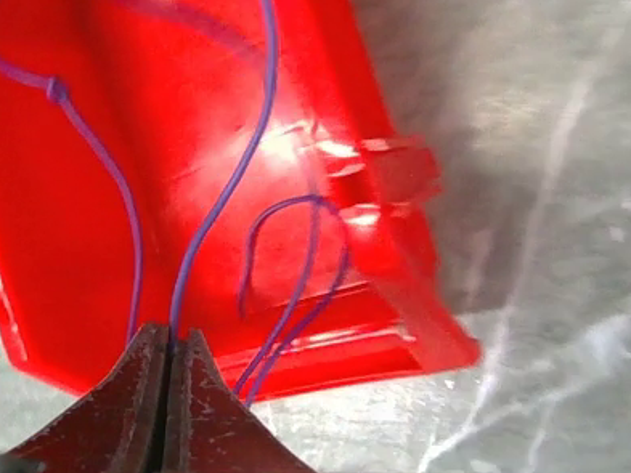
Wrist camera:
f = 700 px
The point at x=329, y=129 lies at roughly 15.2 cm from the camera.
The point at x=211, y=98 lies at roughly 24.1 cm from the camera.
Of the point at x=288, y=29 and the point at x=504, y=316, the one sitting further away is the point at x=504, y=316.
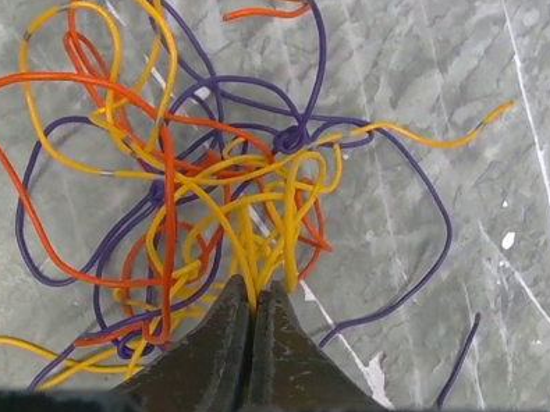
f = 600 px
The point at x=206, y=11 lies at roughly 22.2 cm from the camera.
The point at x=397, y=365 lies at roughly 23.8 cm from the camera.
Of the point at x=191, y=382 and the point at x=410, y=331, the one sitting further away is the point at x=410, y=331.
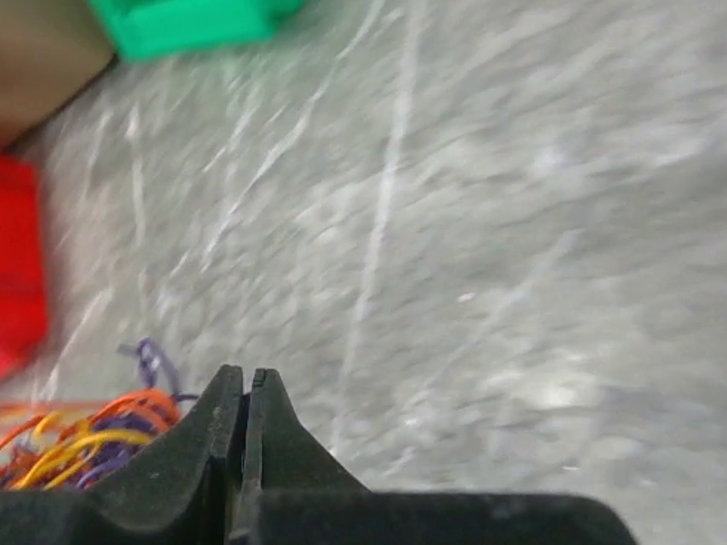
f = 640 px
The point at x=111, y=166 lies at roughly 42.9 cm from the camera.
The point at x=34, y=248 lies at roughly 46.7 cm from the camera.
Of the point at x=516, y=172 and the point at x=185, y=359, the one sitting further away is the point at x=185, y=359.
